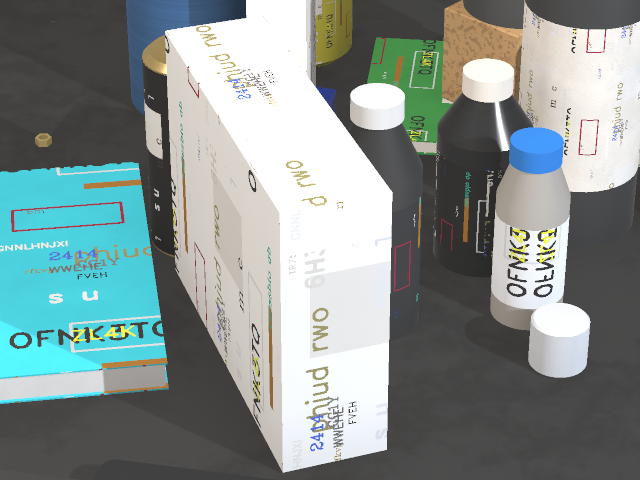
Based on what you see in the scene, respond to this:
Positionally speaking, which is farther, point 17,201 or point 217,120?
point 17,201

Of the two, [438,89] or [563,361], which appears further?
[438,89]

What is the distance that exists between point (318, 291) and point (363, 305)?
0.092 ft

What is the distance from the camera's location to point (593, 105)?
4.035 feet

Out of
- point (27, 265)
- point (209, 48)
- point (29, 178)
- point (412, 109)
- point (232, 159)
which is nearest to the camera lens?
point (232, 159)

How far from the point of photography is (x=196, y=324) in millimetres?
1214

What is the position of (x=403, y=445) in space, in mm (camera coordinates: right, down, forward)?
(45, 111, 1118)

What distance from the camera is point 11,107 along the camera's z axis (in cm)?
143.4

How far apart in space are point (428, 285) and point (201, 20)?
256mm

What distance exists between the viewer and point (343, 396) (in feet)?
3.56

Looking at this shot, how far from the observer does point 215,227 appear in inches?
44.99

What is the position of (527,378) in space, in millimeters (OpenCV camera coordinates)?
(117, 78, 1169)

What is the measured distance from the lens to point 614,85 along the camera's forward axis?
1225mm

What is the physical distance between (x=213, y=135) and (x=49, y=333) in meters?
0.16

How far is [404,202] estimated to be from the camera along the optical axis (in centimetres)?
115.3

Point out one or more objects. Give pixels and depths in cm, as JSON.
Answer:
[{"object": "bottle", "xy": [473, 166], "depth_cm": 121.5}, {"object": "cylinder", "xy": [559, 340], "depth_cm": 115.4}]

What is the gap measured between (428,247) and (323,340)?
0.24 meters

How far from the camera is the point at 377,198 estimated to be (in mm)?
1026
